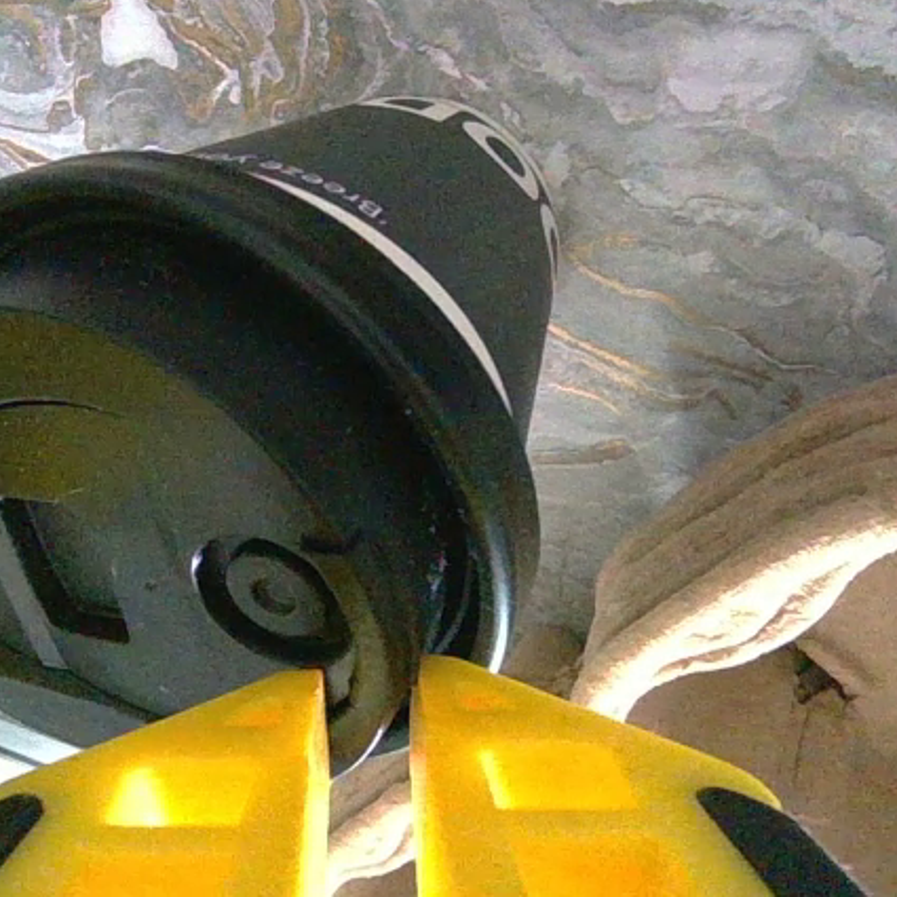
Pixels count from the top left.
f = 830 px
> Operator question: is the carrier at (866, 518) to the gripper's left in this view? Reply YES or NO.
NO
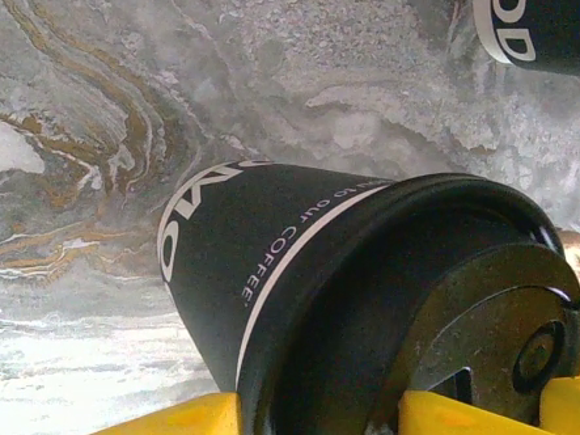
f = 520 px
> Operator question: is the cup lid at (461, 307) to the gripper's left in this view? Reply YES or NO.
NO
